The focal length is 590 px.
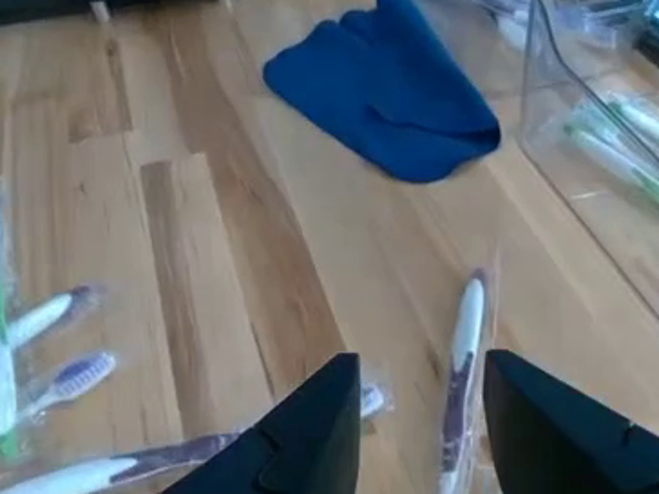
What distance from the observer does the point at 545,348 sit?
0.299m

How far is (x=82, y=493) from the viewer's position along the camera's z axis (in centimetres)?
25.6

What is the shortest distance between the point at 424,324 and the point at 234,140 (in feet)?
0.647

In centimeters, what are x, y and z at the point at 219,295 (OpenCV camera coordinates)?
(-6.0, 2.7, 33.2)

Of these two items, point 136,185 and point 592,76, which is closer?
point 136,185

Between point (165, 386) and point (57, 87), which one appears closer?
point (165, 386)

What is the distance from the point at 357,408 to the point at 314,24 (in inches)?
18.82

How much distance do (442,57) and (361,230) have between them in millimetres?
175

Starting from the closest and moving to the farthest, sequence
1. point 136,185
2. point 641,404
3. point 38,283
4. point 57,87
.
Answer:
point 641,404, point 38,283, point 136,185, point 57,87

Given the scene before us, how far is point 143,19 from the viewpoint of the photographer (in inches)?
21.03

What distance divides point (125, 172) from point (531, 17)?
0.276 meters

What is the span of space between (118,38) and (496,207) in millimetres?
351

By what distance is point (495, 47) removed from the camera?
1.571 feet

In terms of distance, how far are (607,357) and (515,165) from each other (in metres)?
0.151

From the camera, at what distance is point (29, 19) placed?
0.533m

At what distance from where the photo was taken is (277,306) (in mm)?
325

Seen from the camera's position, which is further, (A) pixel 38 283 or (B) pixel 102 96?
(B) pixel 102 96

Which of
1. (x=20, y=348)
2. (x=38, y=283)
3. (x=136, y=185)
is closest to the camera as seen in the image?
(x=20, y=348)

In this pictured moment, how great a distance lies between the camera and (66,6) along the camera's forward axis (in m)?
0.535

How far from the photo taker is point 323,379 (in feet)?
0.298

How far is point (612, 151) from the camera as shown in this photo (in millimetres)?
383

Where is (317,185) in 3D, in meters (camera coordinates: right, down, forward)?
(-0.007, -0.040, 0.387)

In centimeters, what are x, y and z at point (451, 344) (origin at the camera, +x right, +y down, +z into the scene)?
(6.4, 5.1, 30.3)
